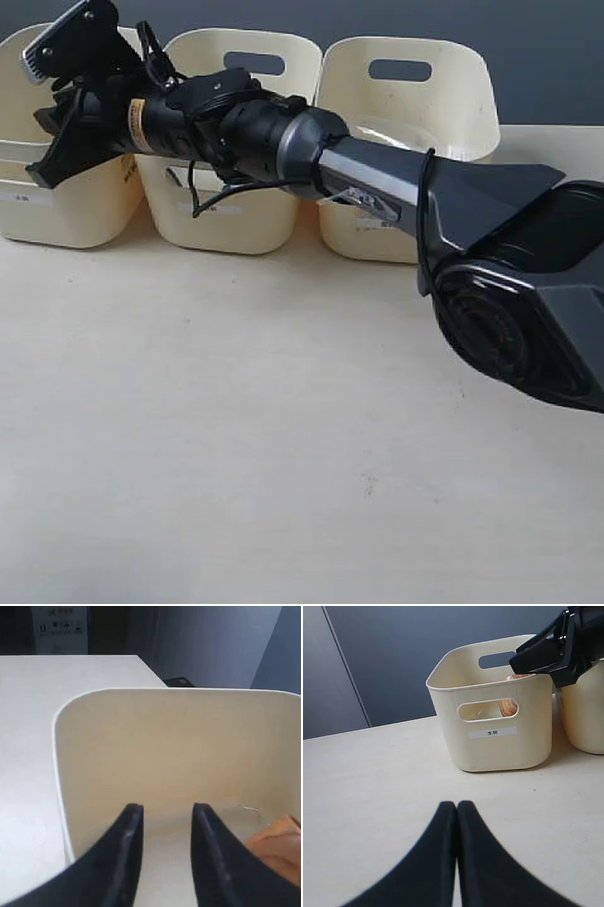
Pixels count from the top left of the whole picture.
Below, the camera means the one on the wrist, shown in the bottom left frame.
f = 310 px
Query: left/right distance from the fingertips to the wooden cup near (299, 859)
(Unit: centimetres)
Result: Approximately 9.1 cm right.
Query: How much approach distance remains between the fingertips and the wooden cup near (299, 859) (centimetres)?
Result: That'd be 7.2 cm.
